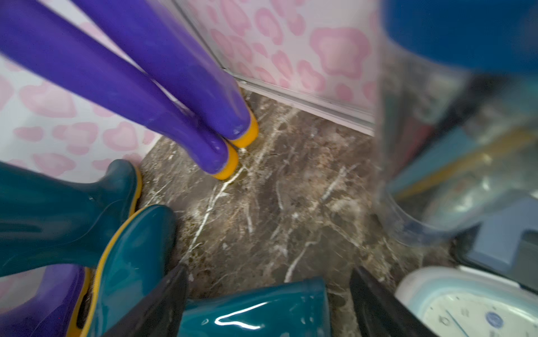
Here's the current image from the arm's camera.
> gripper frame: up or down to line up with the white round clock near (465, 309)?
In the gripper's frame, the vertical direction toward the white round clock near (465, 309) is down.
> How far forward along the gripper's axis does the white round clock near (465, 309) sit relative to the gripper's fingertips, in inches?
About 0.6 inches, forward only.
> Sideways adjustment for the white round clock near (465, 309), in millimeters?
Roughly 139 millimeters right for the white round clock near (465, 309).
